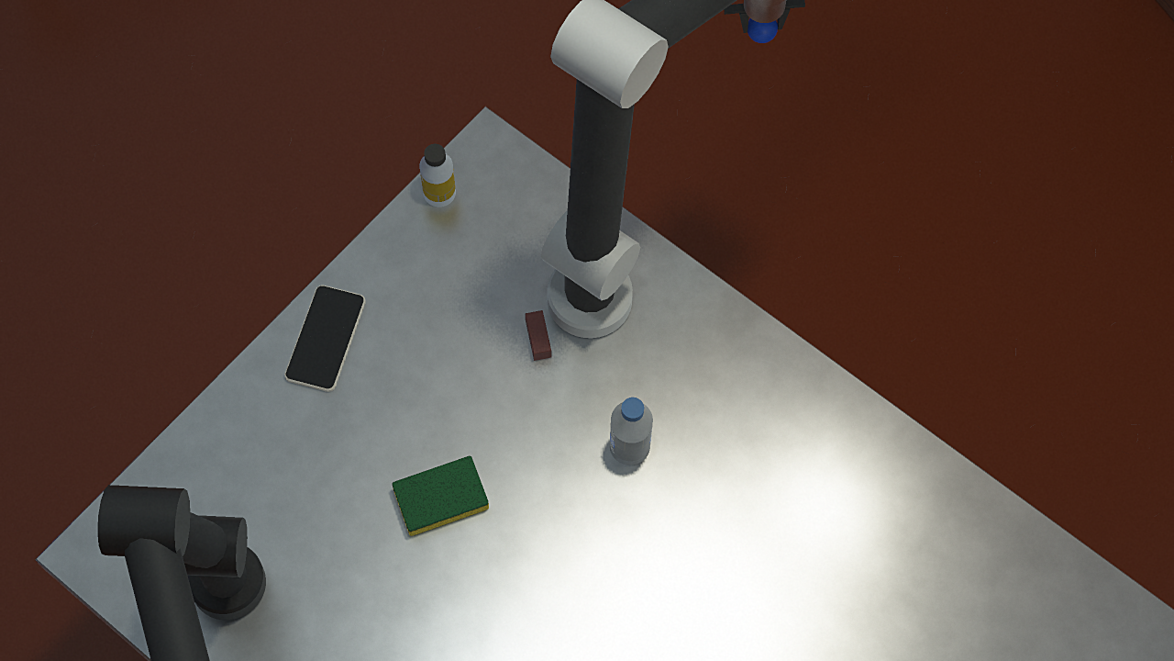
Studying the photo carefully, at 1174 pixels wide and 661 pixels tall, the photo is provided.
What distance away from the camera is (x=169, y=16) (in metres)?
3.817

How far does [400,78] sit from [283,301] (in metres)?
0.509

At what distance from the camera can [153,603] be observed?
81.82 inches

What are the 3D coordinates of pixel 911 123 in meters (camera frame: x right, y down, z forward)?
(0.613, -0.391, 3.730)

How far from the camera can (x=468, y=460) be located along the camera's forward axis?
2686mm

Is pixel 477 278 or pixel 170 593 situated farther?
pixel 477 278

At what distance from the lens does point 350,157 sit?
368.9 centimetres

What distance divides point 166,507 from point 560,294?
2.722 feet

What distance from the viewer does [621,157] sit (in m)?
2.422

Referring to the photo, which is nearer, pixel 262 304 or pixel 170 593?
pixel 170 593

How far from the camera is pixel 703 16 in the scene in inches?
92.78

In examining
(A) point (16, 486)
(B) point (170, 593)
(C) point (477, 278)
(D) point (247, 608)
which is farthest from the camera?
(A) point (16, 486)

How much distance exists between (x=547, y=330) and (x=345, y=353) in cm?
28.5

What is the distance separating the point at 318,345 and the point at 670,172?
109.9cm

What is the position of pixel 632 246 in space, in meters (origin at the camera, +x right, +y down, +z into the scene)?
(0.061, -0.112, 2.642)

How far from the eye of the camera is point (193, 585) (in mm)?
2598

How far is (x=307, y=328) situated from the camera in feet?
9.137

